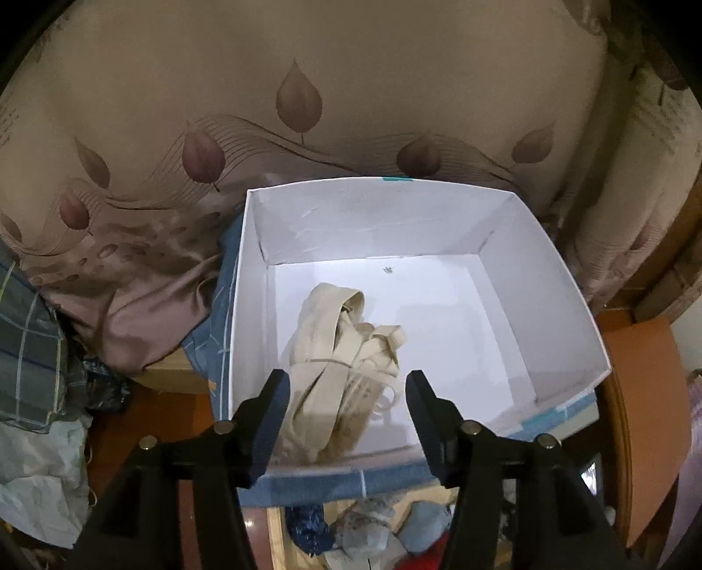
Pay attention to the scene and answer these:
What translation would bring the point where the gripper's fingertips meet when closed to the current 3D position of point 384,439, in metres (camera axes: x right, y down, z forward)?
(0.035, 0.098, 0.102)

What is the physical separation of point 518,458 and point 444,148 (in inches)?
13.26

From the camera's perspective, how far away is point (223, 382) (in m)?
0.246

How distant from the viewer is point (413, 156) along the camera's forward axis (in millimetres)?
305

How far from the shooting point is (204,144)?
0.909 feet

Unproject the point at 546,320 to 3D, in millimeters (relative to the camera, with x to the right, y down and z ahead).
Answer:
(219, 22, 239)

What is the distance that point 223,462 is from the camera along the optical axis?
6.1 cm

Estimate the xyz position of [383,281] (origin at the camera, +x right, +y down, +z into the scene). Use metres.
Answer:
(0.043, -0.024, 0.326)

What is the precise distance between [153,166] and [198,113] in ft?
0.322

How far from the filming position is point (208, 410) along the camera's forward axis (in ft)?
2.112

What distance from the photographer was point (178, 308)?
0.495m

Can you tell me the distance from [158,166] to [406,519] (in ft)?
1.946

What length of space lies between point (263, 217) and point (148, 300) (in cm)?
41.7

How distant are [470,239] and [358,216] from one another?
0.162m

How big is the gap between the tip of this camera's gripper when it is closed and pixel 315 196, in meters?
0.185

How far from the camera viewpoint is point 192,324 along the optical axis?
0.492m

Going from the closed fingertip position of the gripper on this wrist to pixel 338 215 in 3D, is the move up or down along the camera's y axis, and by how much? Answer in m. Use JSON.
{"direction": "up", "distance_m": 0.125}

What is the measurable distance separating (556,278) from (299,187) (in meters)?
0.278

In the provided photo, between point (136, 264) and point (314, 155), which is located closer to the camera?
point (314, 155)

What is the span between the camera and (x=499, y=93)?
201mm

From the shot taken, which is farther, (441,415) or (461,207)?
(461,207)

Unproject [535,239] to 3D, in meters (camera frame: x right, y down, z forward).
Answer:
(0.211, -0.069, 0.245)

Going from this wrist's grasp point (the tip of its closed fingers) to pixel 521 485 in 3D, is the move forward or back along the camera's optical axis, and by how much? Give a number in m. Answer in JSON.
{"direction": "back", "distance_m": 0.075}

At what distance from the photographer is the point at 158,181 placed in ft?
0.931

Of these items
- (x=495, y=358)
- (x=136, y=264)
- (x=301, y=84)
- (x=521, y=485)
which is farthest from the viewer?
(x=136, y=264)

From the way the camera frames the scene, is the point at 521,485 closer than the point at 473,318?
Yes

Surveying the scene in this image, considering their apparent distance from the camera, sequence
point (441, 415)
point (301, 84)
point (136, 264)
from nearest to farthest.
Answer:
point (441, 415), point (301, 84), point (136, 264)
